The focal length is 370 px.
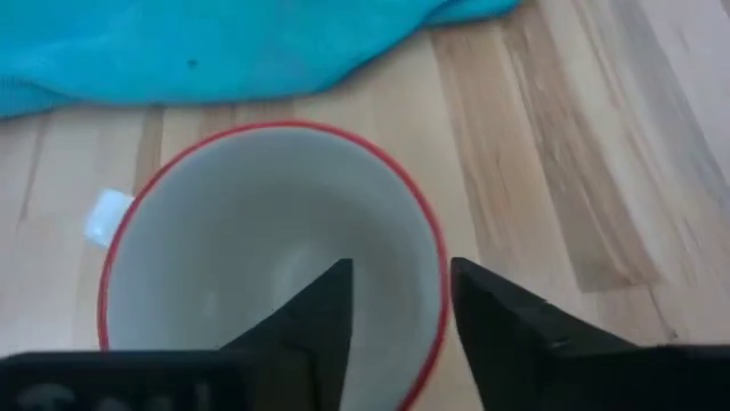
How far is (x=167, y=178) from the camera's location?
10.5 cm

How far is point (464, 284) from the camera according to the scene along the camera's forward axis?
0.092 m

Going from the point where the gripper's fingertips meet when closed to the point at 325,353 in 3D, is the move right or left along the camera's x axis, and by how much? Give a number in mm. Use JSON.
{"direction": "left", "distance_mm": 18}

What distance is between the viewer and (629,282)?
0.180 meters

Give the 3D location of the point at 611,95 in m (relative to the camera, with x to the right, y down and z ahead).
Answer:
(0.143, -0.065, 0.214)

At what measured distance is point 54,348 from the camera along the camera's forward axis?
0.198m

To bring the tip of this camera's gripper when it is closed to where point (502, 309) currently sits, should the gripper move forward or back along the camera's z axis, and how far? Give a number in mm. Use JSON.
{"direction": "back", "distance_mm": 37}

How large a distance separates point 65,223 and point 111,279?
0.172 m

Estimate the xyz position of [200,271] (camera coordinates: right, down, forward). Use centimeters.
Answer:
(-5.3, 2.0, 11.8)

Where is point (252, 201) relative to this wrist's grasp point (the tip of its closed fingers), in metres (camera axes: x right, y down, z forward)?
(-0.048, -0.021, 0.012)

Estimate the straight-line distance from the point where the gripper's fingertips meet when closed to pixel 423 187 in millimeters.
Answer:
104

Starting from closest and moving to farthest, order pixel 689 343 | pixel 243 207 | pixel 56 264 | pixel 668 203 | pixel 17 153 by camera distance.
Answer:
1. pixel 243 207
2. pixel 689 343
3. pixel 668 203
4. pixel 56 264
5. pixel 17 153

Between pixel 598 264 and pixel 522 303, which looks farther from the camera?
pixel 598 264

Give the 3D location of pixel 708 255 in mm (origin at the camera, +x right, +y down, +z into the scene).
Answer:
(169, 23, 181)

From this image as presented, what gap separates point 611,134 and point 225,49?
0.237 metres

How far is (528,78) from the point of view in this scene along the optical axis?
22.3 cm

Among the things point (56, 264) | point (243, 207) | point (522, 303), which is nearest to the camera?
point (522, 303)

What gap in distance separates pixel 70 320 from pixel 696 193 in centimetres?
34.2

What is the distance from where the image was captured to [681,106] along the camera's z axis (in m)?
0.207

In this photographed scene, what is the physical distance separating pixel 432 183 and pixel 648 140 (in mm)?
121

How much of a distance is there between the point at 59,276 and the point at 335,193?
196 millimetres

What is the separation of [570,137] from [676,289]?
3.60 inches

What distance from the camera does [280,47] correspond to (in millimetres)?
231

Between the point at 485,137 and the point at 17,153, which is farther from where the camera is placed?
the point at 17,153

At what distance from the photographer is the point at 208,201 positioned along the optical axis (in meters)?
0.114

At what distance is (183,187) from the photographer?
0.354ft

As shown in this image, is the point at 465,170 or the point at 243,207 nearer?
the point at 243,207
